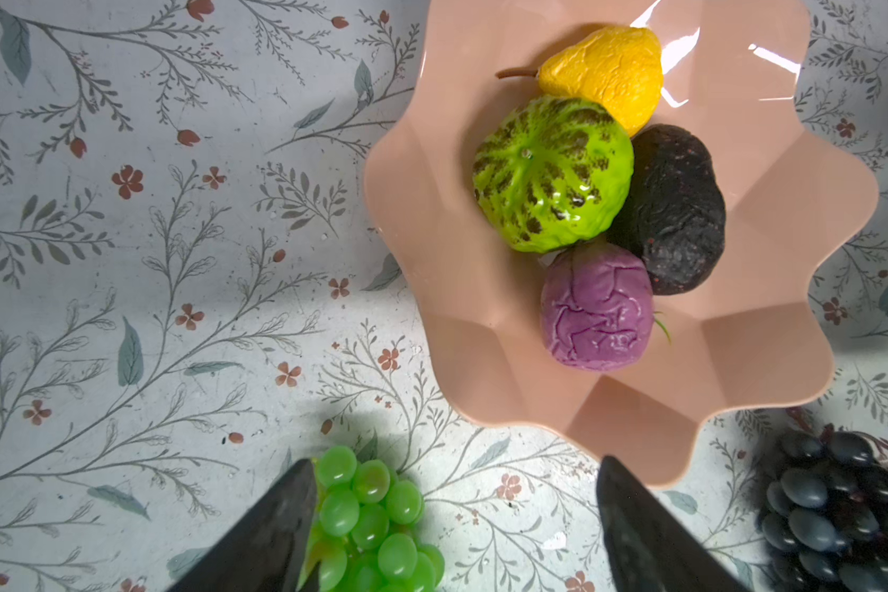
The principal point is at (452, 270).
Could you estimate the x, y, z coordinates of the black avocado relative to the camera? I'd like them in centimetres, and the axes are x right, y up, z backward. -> (10.8, 2.5, -17.7)
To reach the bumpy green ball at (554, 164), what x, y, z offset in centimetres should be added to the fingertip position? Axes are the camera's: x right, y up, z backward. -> (4.4, 9.5, -6.0)
